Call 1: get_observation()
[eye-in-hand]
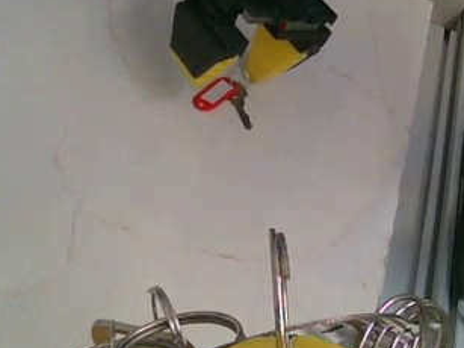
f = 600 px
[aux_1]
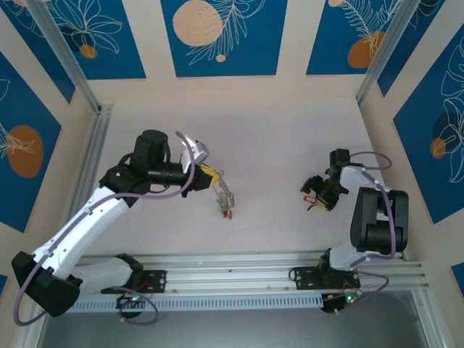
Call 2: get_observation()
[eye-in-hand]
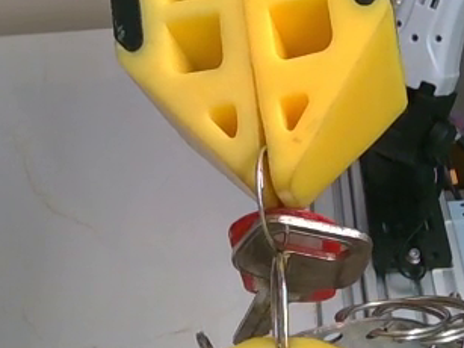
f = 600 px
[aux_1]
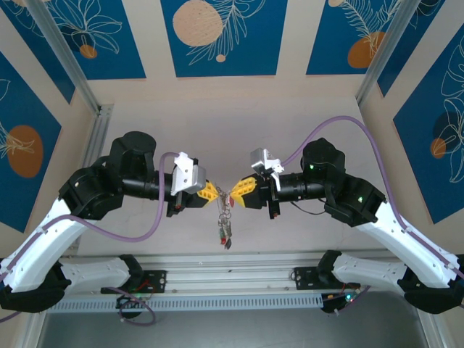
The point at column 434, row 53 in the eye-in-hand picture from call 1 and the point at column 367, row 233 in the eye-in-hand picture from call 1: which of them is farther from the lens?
the point at column 434, row 53 in the eye-in-hand picture from call 1

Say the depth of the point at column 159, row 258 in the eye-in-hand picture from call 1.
42.2 centimetres

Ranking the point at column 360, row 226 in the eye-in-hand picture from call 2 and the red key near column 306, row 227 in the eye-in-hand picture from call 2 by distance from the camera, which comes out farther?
the point at column 360, row 226 in the eye-in-hand picture from call 2

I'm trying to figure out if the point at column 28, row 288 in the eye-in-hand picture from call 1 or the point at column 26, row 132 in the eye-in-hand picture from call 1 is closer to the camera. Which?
the point at column 28, row 288 in the eye-in-hand picture from call 1

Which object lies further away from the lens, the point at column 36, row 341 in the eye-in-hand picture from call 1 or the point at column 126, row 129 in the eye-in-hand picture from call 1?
the point at column 126, row 129 in the eye-in-hand picture from call 1

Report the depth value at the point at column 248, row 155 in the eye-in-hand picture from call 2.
10.2 centimetres

